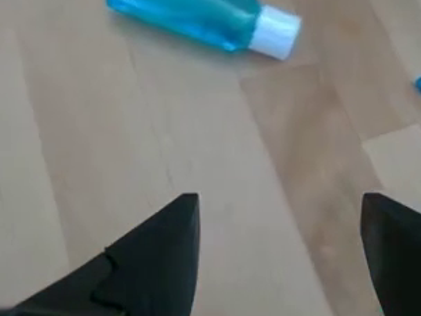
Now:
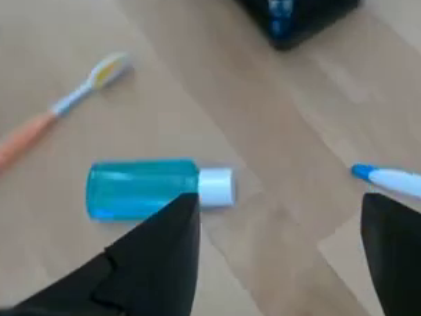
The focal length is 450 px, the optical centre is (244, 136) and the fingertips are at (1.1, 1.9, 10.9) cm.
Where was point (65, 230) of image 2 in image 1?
[70, 19]
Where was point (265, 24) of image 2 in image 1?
out of view
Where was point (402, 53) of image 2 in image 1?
out of view
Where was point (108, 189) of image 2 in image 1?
out of view
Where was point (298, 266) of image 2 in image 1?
[336, 160]
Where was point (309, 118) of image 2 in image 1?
[382, 16]
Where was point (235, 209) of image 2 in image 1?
[284, 68]
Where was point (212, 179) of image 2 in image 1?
[276, 21]
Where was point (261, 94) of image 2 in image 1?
out of view
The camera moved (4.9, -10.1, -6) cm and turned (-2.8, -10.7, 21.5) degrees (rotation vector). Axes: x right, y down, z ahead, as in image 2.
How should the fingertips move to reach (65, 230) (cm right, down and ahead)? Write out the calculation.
Match in image 1: (70, 19)
Lens distortion: small
With the camera's turn undone = (70, 19) rotated by (2.8, 10.7, -21.5) degrees = (126, 57)
Disparity in y = 57 - 230 = -173 px
Pixels from centre = 57 - 136 = -79 px
Depth = (focal length × move down - pixels from centre × move ahead) / disparity = (450 × (-10.1) - (-79) × (-6)) / (-173) = (-4545 - 474) / (-173) = -5019 / (-173) = 29.0 cm
Right of the camera = (x - centre x) × depth / focal length = (65 - 244) × 29.0 / 450 = -11.5 cm
Down from the camera = (y - centre y) × depth / focal length = (230 - 136) × 29.0 / 450 = 6.1 cm
From the fingertips = (right, down, depth) - fingertips = (-11.5, 6.1, 29.0) - (1.1, 1.9, 10.9) = (-12.6, 4.2, 18.1) cm
Between the fingers? no
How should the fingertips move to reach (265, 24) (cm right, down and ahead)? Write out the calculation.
Match in image 1: out of view, so can't triangulate
Estimated depth ≈ 31.1 cm
Right of the camera = (x - centre x) × depth / focal length = (265 - 244) × 31.1 / 450 = 1.5 cm
Down from the camera = (y - centre y) × depth / focal length = (24 - 136) × 31.1 / 450 = -7.7 cm
From the fingertips = (right, down, depth) - fingertips = (1.5, -7.7, 31.1) - (1.1, 1.9, 10.9) = (0.4, -9.6, 20.2) cm
Between the fingers? no
